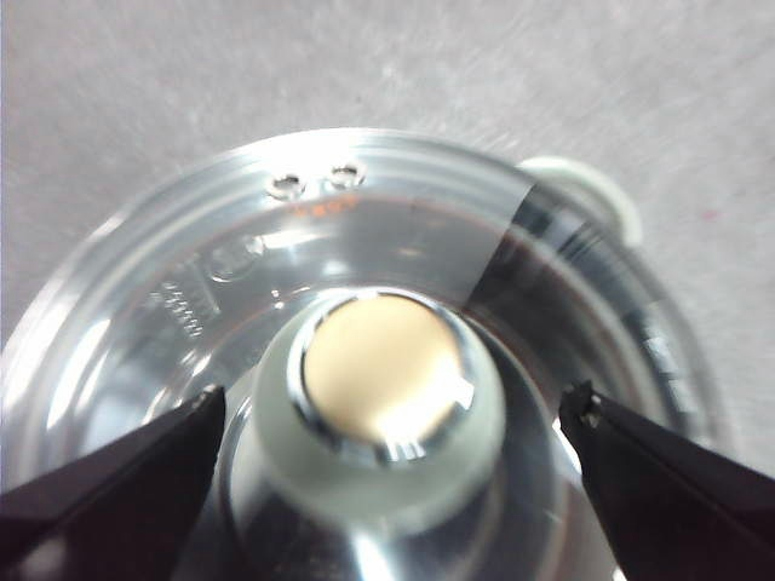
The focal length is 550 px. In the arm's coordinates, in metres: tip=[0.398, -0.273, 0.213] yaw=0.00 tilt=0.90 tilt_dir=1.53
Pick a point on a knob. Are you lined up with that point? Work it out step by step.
Knob: at (384, 406)
Going straight down, the gripper lands at: (395, 405)
Error right in the picture ~ -0.002 m
Error up in the picture ~ 0.000 m
Picture right, in the arm's axes = (cos(yaw), sin(yaw)) = (cos(0.00), sin(0.00)) = (1.000, 0.000)
Picture up, in the arm's axes = (-sin(yaw), cos(yaw)) = (0.000, 1.000)
Move = error right * picture right + error up * picture up = -0.002 * (1.000, 0.000) + 0.000 * (0.000, 1.000) = (-0.002, 0.000) m
Target = tip + move = (0.398, -0.273) + (-0.002, 0.000) = (0.396, -0.273) m
Distance to move = sqrt((-0.002)**2 + 0.000**2) = 0.002 m
Lined up (within 0.02 m)? 0.002 < 0.02, so yes
